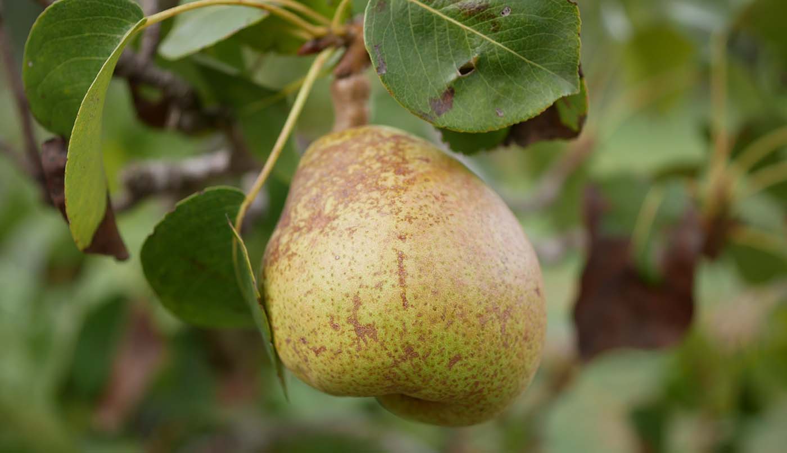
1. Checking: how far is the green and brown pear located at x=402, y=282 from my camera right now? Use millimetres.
Approx. 259 millimetres
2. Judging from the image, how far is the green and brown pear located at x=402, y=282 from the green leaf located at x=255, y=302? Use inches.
Approx. 1.6 inches
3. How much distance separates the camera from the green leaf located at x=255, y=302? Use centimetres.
Approx. 27.5 centimetres
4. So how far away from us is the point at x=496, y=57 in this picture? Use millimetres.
Approx. 272 millimetres
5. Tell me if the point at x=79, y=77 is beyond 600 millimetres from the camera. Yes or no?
No
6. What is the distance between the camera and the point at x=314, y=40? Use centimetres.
Approx. 30.8 centimetres
